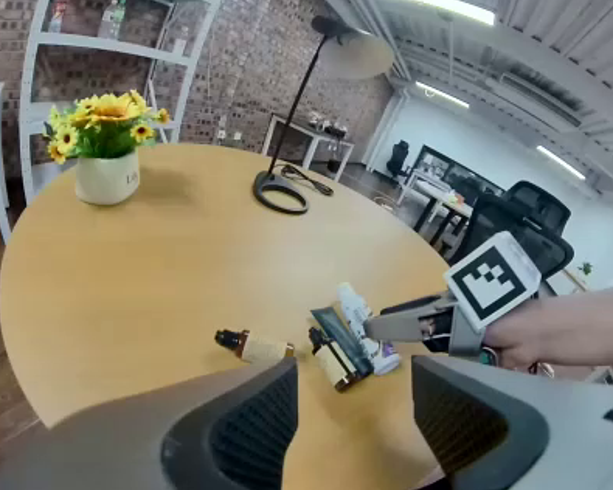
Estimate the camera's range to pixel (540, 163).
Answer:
136.0 inches
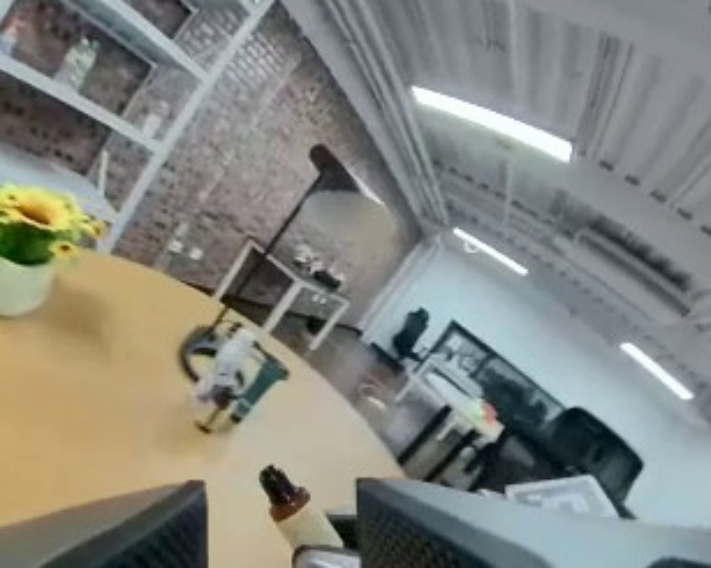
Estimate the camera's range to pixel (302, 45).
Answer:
99.4 inches
